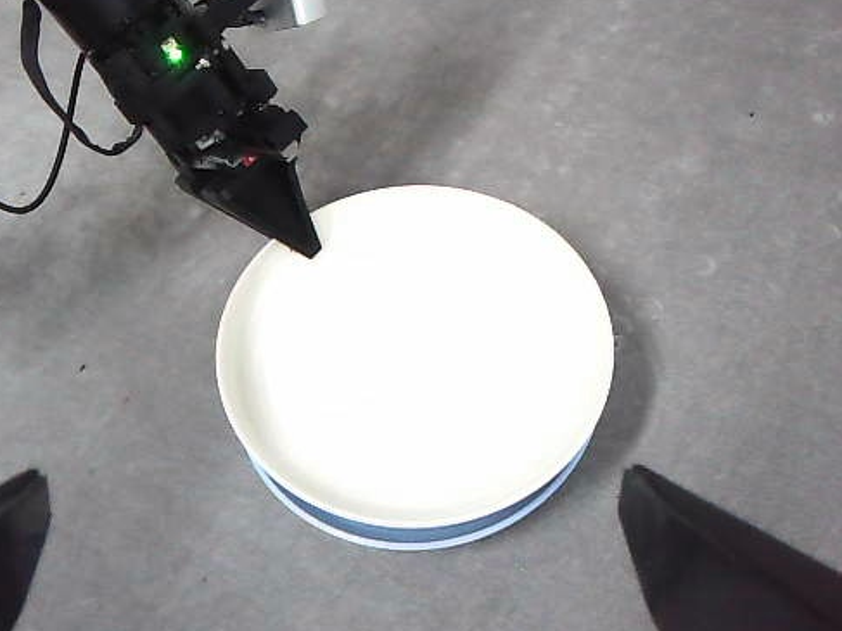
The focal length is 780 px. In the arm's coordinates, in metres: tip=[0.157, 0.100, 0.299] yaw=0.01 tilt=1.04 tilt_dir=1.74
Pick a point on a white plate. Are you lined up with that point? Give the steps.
White plate: pixel (414, 376)
Where the gripper would land if lowered vertically: below the picture
Error right in the picture: about -0.017 m
Error up in the picture: about 0.172 m
Picture right, in the arm's axes = (cos(yaw), sin(yaw)) = (cos(0.01), sin(0.01)) = (1.000, 0.010)
Picture up, in the arm's axes = (-sin(yaw), cos(yaw)) = (-0.010, 1.000)
Move = error right * picture right + error up * picture up = -0.017 * (1.000, 0.010) + 0.172 * (-0.010, 1.000) = (-0.019, 0.172) m
Goal = tip + move = (0.157, 0.100) + (-0.019, 0.172) = (0.138, 0.272) m
Distance to move = sqrt((-0.019)^2 + 0.172^2) = 0.173 m
Lined up (within 0.02 m)? 0.173 >= 0.02, so no
